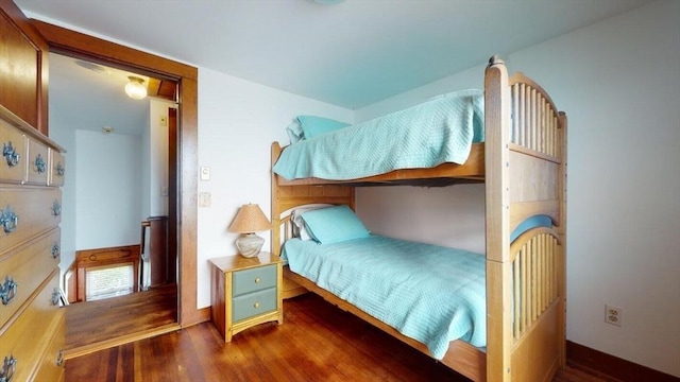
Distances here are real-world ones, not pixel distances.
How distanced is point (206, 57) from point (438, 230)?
2.39 metres

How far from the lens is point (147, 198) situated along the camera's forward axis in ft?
12.1

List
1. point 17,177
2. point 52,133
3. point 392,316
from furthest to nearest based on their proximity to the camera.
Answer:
point 52,133 → point 392,316 → point 17,177

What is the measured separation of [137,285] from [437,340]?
507 cm

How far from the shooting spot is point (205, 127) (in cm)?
211

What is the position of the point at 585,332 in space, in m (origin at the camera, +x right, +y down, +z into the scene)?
(1.55, 0.89, 1.59)

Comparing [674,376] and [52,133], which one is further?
[52,133]

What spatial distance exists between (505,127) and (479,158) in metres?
0.15

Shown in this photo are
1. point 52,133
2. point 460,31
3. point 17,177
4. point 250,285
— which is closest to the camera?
point 17,177

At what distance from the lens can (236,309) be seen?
1.85 metres

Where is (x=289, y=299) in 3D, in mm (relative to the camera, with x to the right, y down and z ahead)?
(-511, 1102, 2557)

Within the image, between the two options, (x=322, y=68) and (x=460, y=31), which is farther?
(x=322, y=68)

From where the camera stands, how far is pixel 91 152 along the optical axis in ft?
14.4

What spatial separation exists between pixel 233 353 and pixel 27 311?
1.16 meters

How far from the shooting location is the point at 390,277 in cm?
142

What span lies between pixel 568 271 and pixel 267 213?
2385mm

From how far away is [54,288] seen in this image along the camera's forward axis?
112cm

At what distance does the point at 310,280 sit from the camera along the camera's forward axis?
2021 mm

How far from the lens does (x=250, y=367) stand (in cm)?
154

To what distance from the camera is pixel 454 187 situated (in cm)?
219

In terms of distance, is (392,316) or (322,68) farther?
(322,68)

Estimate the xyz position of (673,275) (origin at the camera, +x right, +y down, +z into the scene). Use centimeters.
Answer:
(176, 45, 133)

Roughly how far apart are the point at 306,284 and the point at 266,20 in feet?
6.24
